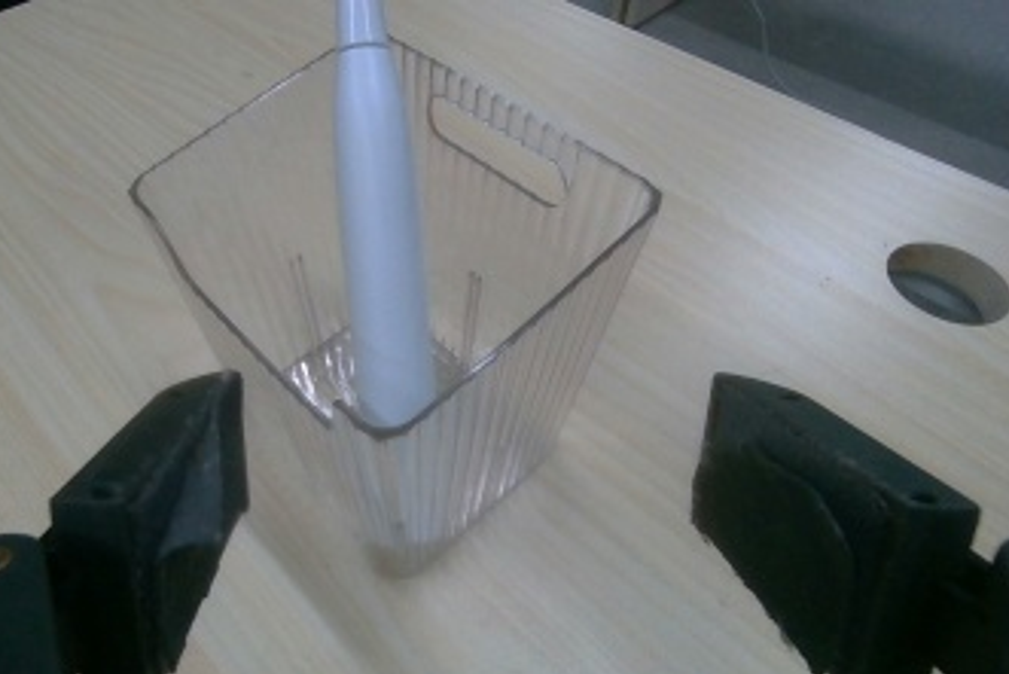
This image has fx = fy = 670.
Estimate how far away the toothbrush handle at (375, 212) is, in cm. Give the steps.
True size ≈ 2.3 cm
Edge pixels: (339, 216), (418, 209)
Size in pixels = √((418 - 339)² + (216 - 209)²) = 79 px
Distance from the camera = focal length × true size / size in pixels = 670 × 2.3 / 79 = 19.5 cm
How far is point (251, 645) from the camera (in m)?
0.208
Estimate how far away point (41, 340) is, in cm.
27.7
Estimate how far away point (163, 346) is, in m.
0.274
